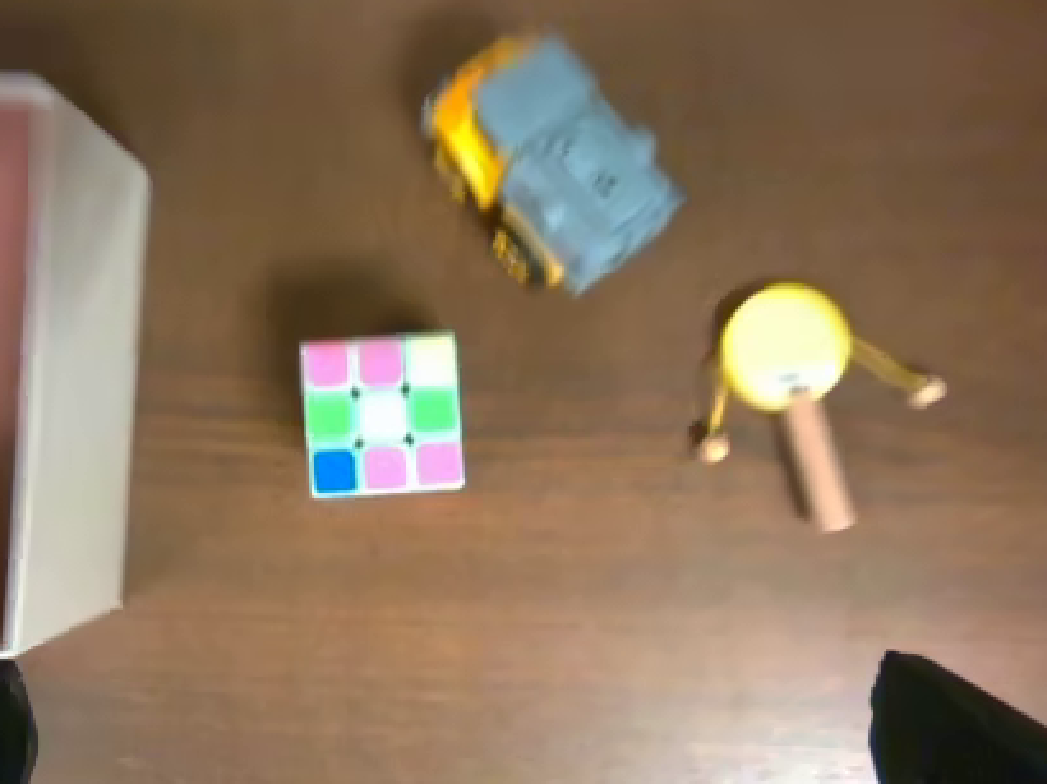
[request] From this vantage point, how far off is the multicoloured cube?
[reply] 30.3 centimetres
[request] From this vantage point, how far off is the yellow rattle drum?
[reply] 34.6 centimetres
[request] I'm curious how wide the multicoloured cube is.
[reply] 5.6 centimetres
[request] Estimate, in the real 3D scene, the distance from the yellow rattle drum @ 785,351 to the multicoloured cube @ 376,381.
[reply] 17.4 centimetres
